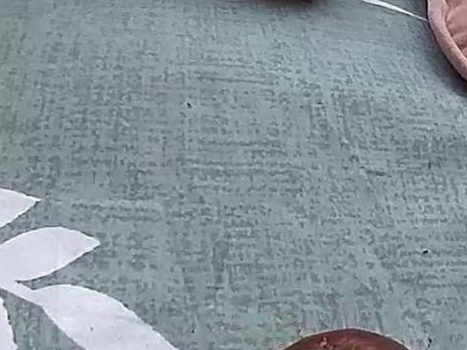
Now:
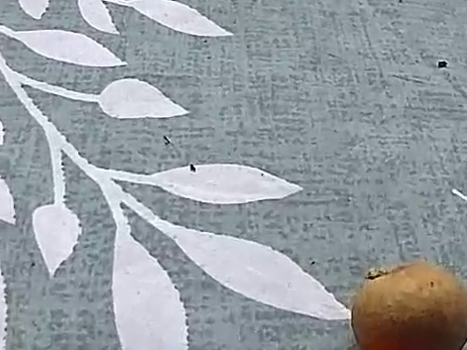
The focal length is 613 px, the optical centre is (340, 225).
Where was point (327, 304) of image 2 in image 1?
out of view
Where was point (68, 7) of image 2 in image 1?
out of view
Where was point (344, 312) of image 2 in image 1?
out of view
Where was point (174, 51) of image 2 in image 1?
out of view
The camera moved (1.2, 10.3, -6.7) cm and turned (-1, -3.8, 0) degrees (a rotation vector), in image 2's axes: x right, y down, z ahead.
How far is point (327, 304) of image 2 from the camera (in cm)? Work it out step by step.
In image 1: out of view, so can't triangulate
Estimated depth: about 15.3 cm
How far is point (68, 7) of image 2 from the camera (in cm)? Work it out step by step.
In image 1: out of view, so can't triangulate
Estimated depth: about 20.9 cm
